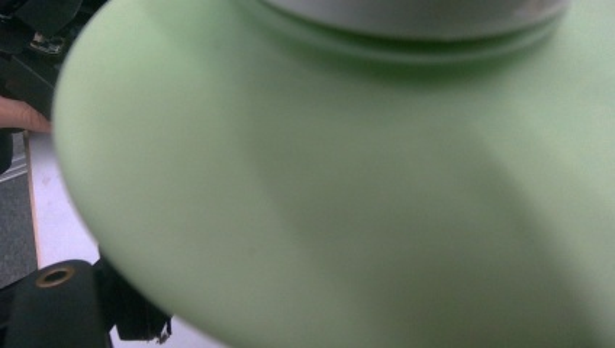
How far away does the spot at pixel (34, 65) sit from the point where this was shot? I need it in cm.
Roughly 20.5 cm.
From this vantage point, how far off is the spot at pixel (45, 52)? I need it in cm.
Roughly 21.4 cm.
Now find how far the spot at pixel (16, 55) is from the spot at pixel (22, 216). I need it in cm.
Roughly 111.8 cm.
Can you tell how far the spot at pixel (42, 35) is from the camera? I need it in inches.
Roughly 8.3 in.
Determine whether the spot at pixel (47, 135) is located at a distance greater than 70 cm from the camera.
No.
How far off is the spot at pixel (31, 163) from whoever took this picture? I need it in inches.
Roughly 10.1 in.
